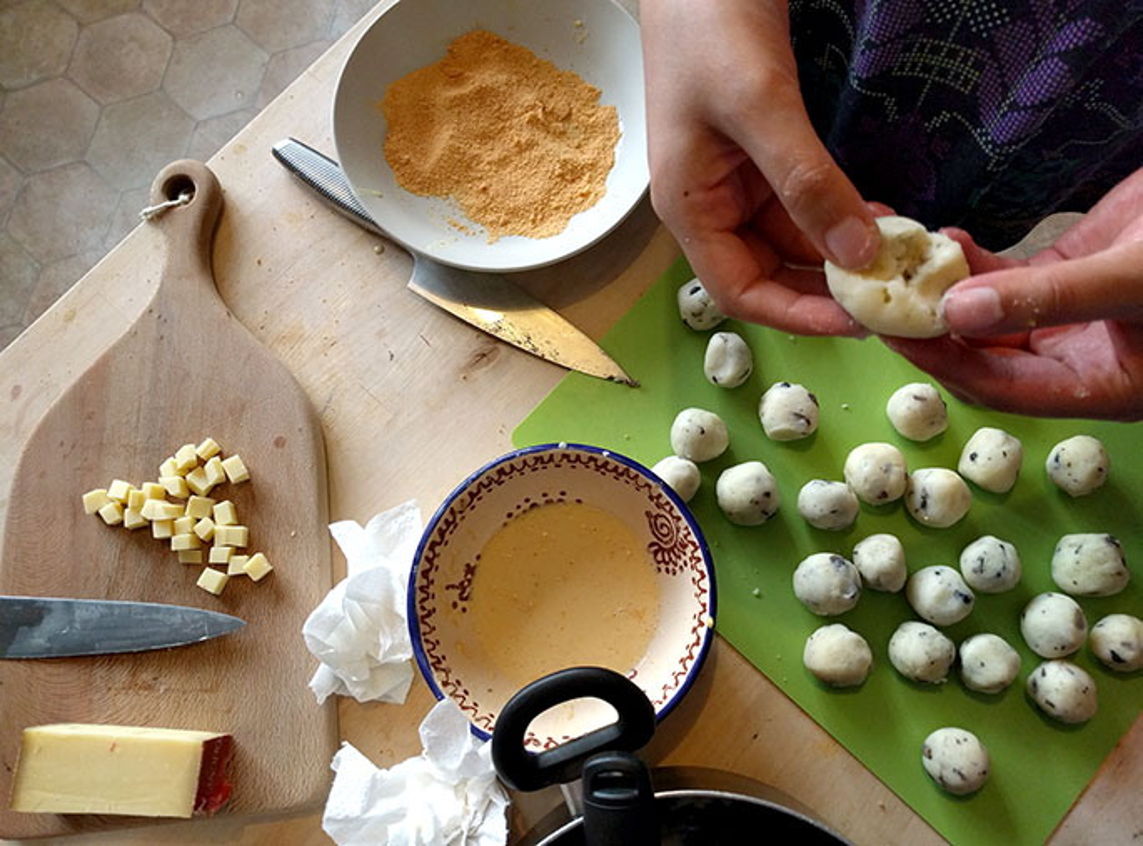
Does the camera see the dough ball seen at x=901, y=281 at a greater distance than the dough ball with mushroom specks seen at x=1090, y=564?
Answer: no
How far away does the crumpled paper towel seen at x=367, y=611 sit from the point where this was shot?
Answer: about 0.618 metres
What distance separates the white ceramic bowl seen at x=516, y=498 from the camera?
Answer: about 0.625 metres
Could you estimate how far the large chef's knife seen at x=464, y=286 is from the camera?
Answer: about 0.672 metres
How far does the spot at pixel x=229, y=533 lie from the point of view of this shot?
Answer: about 0.640 metres
